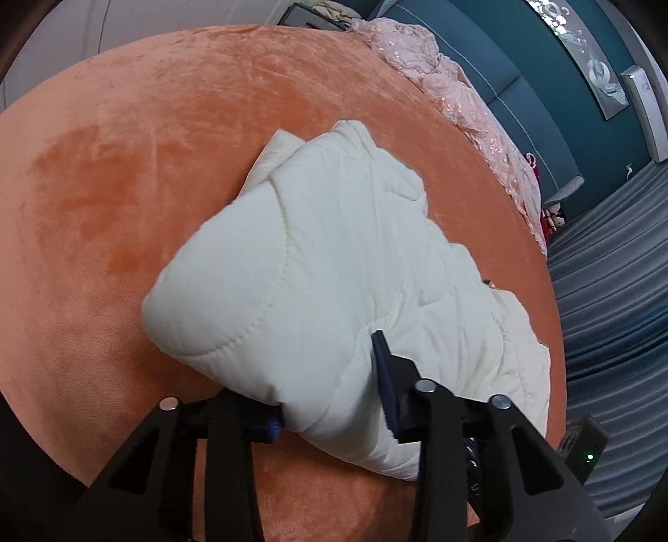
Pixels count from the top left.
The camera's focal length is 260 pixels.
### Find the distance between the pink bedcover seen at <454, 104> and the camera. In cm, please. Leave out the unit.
94.7

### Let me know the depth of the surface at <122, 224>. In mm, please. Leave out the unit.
122

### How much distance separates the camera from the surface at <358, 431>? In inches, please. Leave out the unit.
4.0

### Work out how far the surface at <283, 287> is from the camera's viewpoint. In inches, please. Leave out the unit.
3.2

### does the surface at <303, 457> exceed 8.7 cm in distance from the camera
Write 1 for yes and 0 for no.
1

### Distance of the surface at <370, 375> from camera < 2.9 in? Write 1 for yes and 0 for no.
0

